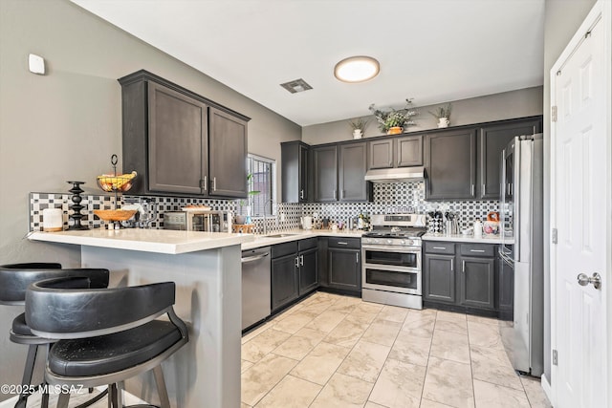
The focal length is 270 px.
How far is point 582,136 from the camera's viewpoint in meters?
1.44

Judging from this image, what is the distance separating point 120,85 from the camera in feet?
7.82

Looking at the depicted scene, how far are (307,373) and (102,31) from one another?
10.6ft

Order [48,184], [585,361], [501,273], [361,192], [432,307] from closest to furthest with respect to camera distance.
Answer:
1. [585,361]
2. [48,184]
3. [501,273]
4. [432,307]
5. [361,192]

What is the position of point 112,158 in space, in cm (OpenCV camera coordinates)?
(-161, -38, 229)

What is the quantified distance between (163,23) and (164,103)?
2.15 ft

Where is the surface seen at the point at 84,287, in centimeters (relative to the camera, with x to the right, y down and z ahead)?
(-115, 43, 142)

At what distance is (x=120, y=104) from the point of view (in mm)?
2387

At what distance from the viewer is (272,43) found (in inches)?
102

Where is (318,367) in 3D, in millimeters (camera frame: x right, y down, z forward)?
(105, 1327, 2230)

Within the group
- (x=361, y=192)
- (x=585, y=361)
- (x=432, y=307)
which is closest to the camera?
(x=585, y=361)

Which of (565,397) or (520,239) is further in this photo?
(520,239)

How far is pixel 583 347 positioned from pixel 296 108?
3968 millimetres

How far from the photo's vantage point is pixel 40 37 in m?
1.94

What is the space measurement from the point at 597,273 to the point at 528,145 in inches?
44.1

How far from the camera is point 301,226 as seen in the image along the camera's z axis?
16.7ft

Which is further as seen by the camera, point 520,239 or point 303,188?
point 303,188

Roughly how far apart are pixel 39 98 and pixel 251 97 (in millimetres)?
2354

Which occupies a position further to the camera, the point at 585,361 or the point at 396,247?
the point at 396,247

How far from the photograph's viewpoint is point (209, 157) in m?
2.82

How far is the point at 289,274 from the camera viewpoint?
3545 mm

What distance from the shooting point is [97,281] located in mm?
1577

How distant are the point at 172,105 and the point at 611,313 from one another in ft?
10.1
